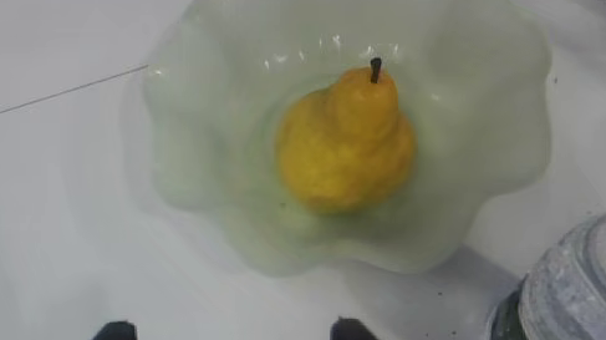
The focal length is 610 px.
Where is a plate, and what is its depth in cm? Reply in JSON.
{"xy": [232, 87], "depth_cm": 39.8}
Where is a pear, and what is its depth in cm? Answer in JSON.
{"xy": [344, 148], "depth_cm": 30.9}
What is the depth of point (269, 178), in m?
0.378
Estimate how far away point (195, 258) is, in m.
0.368
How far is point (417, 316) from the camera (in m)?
0.330
